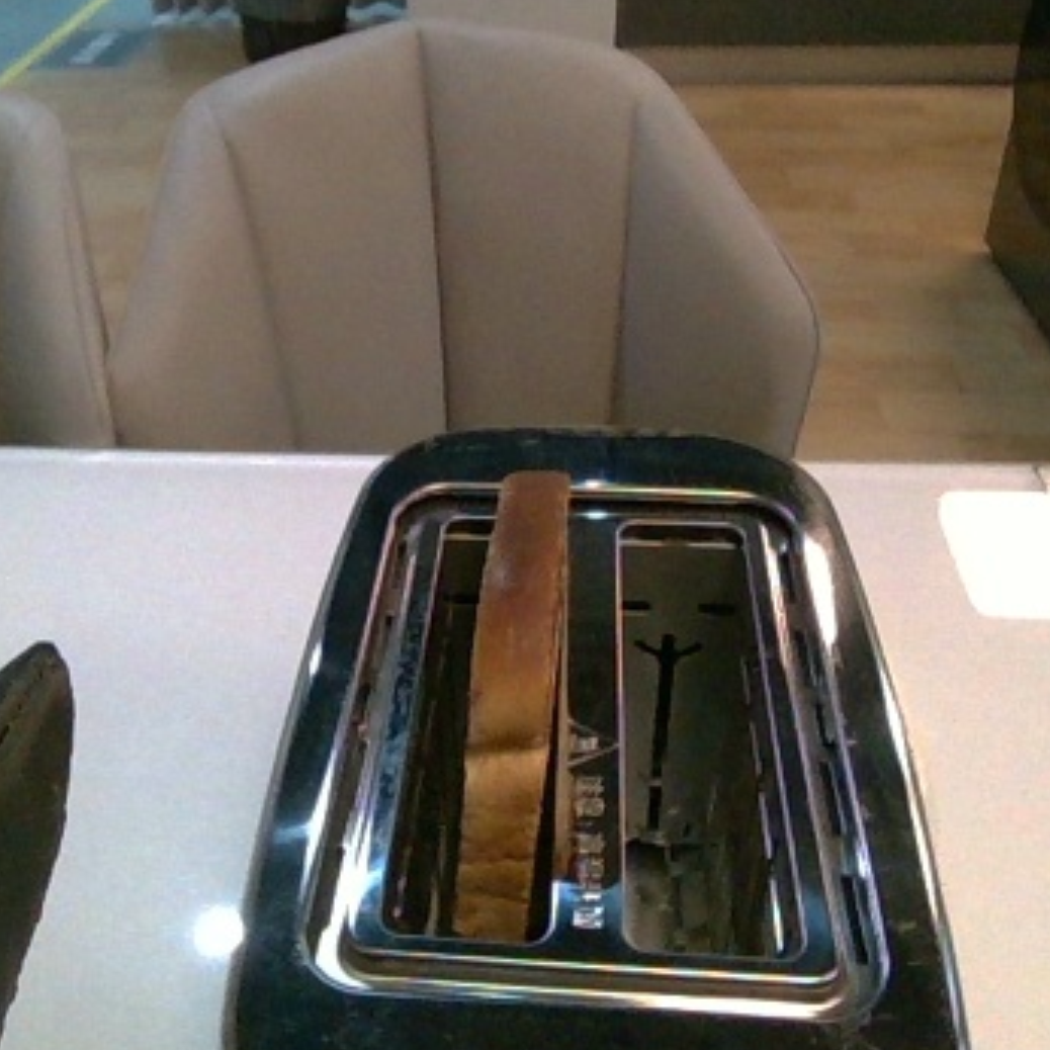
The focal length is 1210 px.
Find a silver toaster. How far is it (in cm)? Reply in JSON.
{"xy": [596, 1018], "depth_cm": 23.8}
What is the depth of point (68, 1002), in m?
0.446
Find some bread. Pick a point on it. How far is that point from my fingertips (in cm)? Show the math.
Where the fingertips would meet: pixel (562, 694), depth ≈ 10.0 cm
Bread: pixel (514, 699), depth ≈ 27.4 cm
Ahead = object depth - fingertip depth = 27.4 - 10.0 = 17.4 cm
Right of the fingertips ≈ 0.3 cm
Down from the fingertips ≈ 4.0 cm
Distance = √(ahead² + right² + down²) = √(17.4² + 0.3² + 4.0²) = 17.9 cm
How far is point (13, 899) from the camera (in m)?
0.088
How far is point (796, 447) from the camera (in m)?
0.895
